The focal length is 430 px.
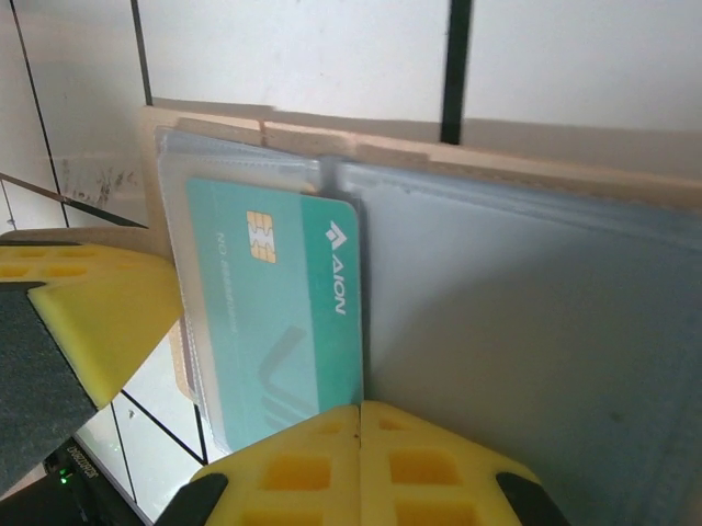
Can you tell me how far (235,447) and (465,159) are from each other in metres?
0.108

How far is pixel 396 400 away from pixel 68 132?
172 millimetres

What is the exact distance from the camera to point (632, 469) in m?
0.061

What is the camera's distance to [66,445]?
336 mm

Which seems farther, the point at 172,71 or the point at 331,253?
the point at 172,71

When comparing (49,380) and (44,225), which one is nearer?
(49,380)

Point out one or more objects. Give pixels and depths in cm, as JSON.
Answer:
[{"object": "teal credit card", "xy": [286, 318], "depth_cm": 9.5}]

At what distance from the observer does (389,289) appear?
0.079 metres

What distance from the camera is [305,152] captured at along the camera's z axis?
0.287 feet

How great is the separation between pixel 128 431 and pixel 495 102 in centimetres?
25.6

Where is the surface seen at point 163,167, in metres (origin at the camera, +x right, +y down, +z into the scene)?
(-0.049, -0.026, 0.113)

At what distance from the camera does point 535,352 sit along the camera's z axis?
0.065 meters

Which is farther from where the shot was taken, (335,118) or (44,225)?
(44,225)

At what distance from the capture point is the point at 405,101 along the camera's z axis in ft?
0.244

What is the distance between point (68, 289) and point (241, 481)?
0.070 m

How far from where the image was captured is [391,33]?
0.237 ft

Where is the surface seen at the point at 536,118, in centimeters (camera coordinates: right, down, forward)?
(2.7, -2.1, 6.2)

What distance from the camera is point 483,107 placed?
2.61 inches
